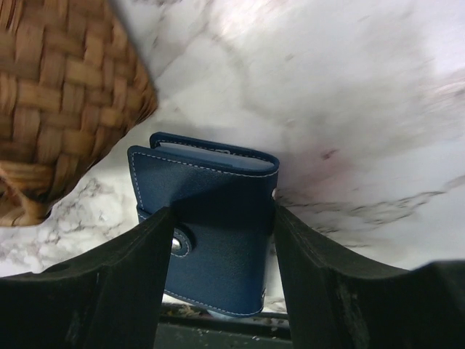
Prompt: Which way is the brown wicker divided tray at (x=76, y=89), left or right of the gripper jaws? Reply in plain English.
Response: Relative to the gripper, the brown wicker divided tray at (x=76, y=89) is on the left.

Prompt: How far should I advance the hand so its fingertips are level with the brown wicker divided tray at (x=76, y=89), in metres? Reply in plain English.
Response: Measured along the approach axis, the fingertips are short of the brown wicker divided tray at (x=76, y=89) by 0.008 m.

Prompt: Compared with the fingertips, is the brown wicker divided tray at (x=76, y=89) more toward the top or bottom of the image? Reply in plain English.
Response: The brown wicker divided tray at (x=76, y=89) is nearer the top of the image than the fingertips.

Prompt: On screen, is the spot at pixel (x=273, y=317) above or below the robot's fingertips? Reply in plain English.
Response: In the image, the spot at pixel (x=273, y=317) is below the robot's fingertips.

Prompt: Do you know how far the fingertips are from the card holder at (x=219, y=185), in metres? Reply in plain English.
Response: The card holder at (x=219, y=185) lies roughly 0.022 m from the fingertips.

